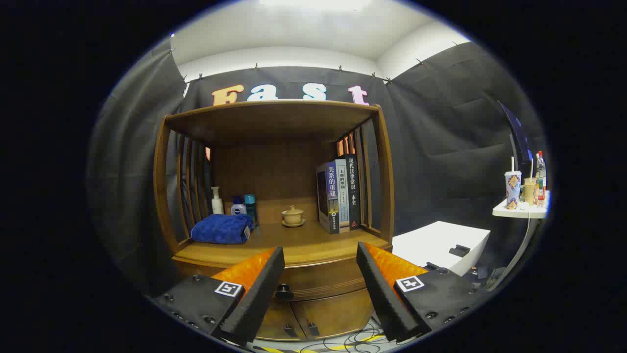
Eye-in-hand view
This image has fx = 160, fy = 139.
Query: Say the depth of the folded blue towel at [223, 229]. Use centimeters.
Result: ~39.1 cm
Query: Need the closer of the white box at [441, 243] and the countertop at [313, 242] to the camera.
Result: The countertop
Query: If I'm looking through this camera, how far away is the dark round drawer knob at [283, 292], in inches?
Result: ~10.8 in
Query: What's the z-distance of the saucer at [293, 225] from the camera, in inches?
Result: ~23.2 in
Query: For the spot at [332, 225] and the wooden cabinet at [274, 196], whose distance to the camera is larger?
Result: The wooden cabinet at [274, 196]
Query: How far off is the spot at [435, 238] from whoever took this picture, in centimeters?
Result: ~57.6 cm
